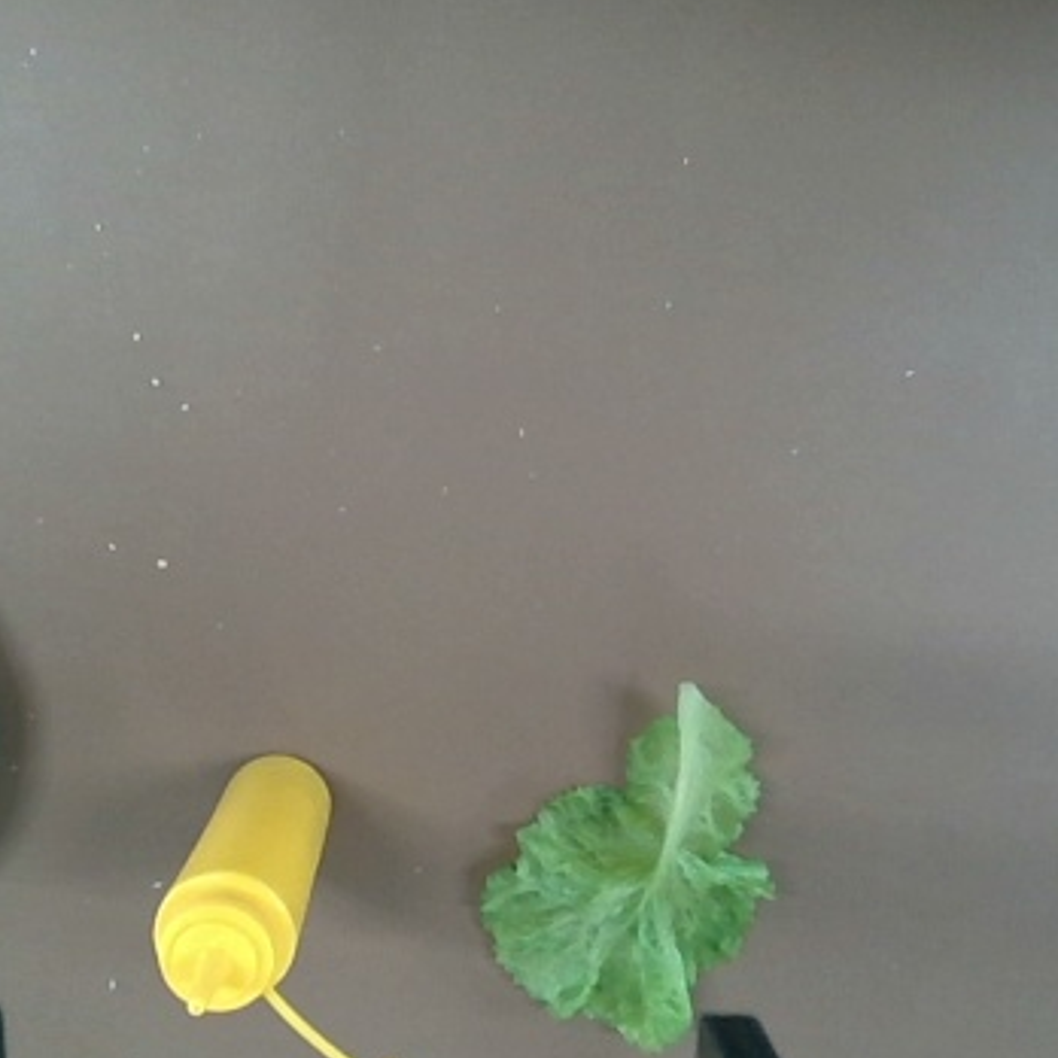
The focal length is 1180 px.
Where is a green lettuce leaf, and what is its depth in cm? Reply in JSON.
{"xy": [630, 895], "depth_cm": 50.5}
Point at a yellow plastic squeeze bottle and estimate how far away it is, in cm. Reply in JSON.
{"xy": [238, 898], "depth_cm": 38.4}
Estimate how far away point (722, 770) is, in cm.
49.4
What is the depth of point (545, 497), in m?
0.49
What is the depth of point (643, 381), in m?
0.48
